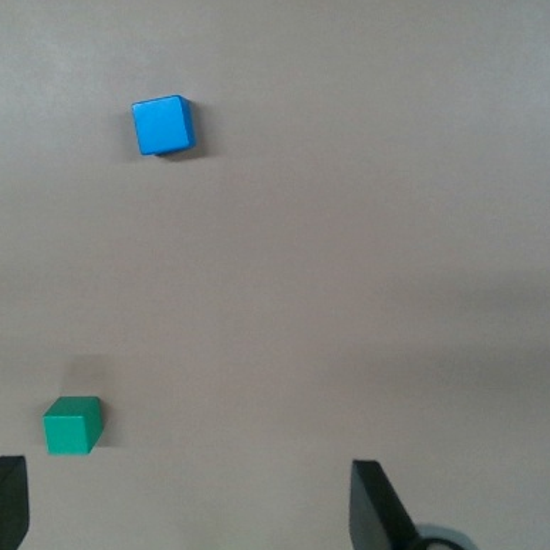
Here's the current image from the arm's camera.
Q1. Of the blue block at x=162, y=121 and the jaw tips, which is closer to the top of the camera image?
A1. The blue block at x=162, y=121 is closer to the top edge than the jaw tips.

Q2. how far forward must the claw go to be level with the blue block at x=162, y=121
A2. Estimated 38.2 centimetres.

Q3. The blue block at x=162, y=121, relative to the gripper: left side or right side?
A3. From what I can see, left.

